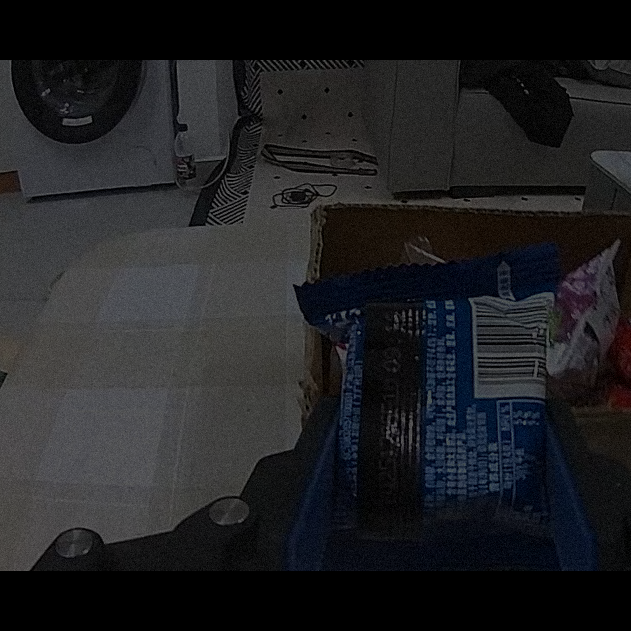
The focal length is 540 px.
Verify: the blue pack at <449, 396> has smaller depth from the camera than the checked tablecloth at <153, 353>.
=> Yep.
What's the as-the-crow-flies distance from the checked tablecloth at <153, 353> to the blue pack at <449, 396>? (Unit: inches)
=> Approximately 15.3 inches.
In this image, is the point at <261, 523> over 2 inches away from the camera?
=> Yep.
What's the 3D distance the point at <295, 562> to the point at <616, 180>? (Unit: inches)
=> Approximately 55.4 inches.
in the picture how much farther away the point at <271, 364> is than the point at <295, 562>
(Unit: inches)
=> Approximately 14.6 inches.
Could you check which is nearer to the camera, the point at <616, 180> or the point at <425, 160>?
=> The point at <616, 180>.
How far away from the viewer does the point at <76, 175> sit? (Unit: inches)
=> Approximately 88.2 inches.
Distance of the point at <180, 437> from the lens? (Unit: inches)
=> Approximately 15.2 inches.
